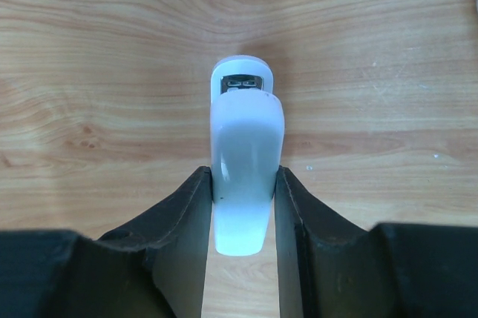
Q: Where along the depth axis is the white stapler at column 245, row 147, counting from the camera? In m, please. Number only.
A: 0.120
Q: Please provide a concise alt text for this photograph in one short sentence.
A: A white, elongated object resembling a stapler rests on a wood-grained surface.
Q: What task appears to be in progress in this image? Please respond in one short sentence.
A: A gripper appears to be grasping or releasing the item positioned between its jaws.
Q: Before the grasp: does the white stapler at column 245, row 147 fit within a 0.05 m grip aperture?
A: Yes.
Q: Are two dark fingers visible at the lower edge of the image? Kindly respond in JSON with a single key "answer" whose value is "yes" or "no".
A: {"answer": "yes"}
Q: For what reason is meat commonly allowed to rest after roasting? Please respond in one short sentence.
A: Resting allows the meat to retain more of its juices when it is carved.
